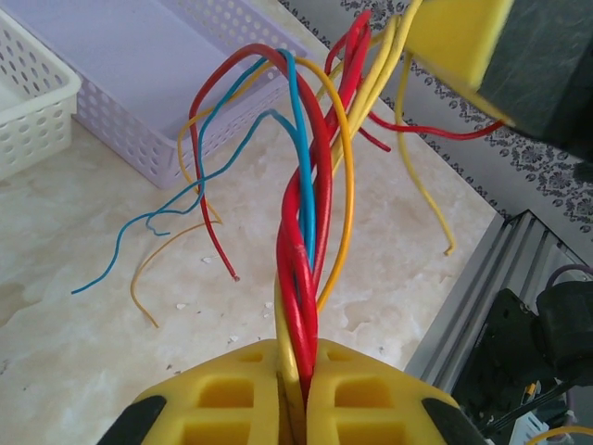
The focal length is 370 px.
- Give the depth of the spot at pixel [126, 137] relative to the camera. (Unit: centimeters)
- Approximately 33.2 cm
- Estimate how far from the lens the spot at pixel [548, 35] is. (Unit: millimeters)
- Approximately 124 mm
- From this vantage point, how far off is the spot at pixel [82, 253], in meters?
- Approximately 0.306 m
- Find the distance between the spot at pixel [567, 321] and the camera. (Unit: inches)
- Approximately 13.1 in
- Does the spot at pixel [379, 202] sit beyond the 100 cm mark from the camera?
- No
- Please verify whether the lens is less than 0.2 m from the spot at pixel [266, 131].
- No
